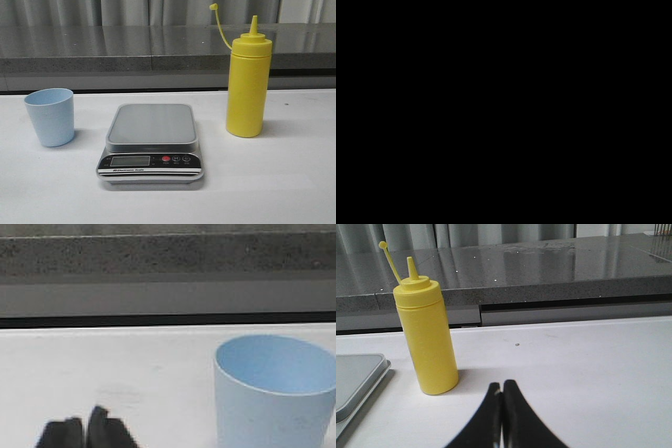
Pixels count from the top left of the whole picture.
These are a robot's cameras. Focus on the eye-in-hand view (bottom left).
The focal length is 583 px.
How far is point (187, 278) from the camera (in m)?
0.581
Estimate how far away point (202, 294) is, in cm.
59.0
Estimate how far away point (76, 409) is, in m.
0.459
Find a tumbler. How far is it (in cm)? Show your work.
Position in the image: (275, 411)
Endpoints: (216, 415), (331, 415)
Size in pixels = 331 - 216 = 115 px
Real size ≈ 6.6 cm
Depth = focal length × real size / size in pixels = 583 × 6.6 / 115 = 33.5 cm
